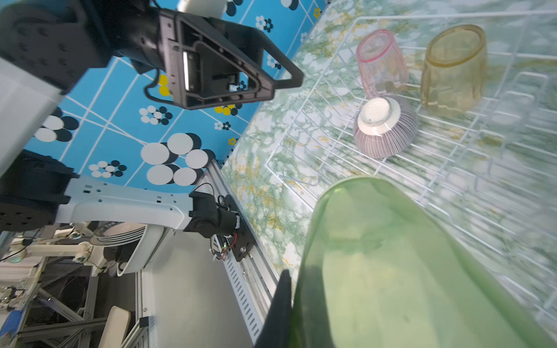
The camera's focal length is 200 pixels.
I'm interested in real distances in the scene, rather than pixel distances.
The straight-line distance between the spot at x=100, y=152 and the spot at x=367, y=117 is 73.3cm.
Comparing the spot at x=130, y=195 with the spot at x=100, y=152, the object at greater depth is the spot at x=100, y=152.
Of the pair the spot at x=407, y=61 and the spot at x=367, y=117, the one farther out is the spot at x=407, y=61.
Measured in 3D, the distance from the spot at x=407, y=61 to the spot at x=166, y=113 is 67.8cm.
